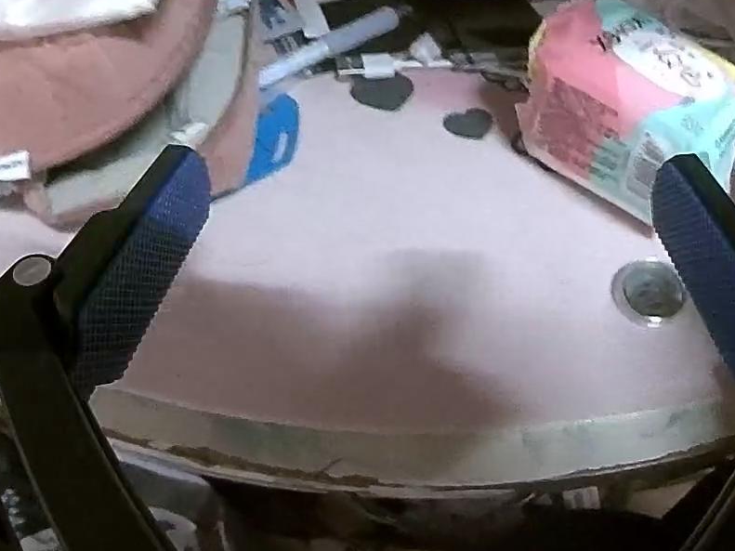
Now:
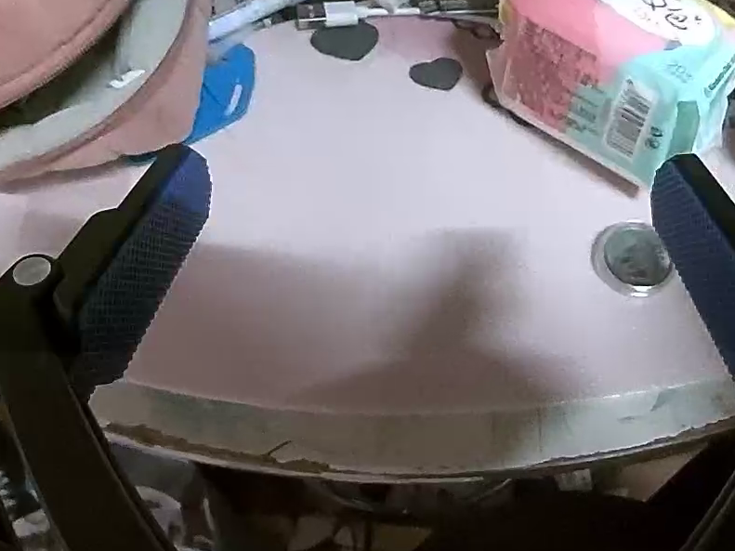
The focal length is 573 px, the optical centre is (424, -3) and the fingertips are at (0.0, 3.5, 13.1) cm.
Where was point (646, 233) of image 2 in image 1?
[661, 269]
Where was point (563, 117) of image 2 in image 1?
[587, 165]
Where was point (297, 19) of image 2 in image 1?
[337, 71]
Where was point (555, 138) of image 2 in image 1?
[578, 185]
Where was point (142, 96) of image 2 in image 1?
[205, 147]
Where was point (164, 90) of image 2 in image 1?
[224, 142]
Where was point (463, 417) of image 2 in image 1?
[491, 434]
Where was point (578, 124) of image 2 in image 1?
[600, 172]
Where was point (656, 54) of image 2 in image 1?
[672, 109]
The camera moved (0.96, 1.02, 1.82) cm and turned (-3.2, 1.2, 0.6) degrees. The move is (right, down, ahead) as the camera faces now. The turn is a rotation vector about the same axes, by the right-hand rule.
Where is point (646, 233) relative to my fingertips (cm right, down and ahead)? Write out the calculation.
Same point in image 1: (661, 269)
Lens distortion: too large to triangulate
Depth by eye ~ 17.4 cm
Right of the camera ~ 7.6 cm
Down from the camera ~ 8.1 cm
Offset = (right, down, depth) - fingertips = (7.6, 8.1, 17.4) - (0.0, 3.5, 13.1) = (7.6, 4.6, 4.3) cm
Is that point where the fingertips would close? no
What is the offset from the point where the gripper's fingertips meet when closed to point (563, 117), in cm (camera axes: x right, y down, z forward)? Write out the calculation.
Same point in image 1: (587, 165)
Lens distortion: too large to triangulate
Depth by eye ~ 19.5 cm
Right of the camera ~ 4.9 cm
Down from the camera ~ 4.2 cm
Offset = (right, down, depth) - fingertips = (4.9, 4.2, 19.5) - (0.0, 3.5, 13.1) = (4.9, 0.7, 6.4) cm
Is that point where the fingertips would close? no
